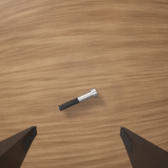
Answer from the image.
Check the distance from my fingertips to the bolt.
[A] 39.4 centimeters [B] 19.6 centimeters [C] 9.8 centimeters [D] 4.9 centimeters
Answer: C
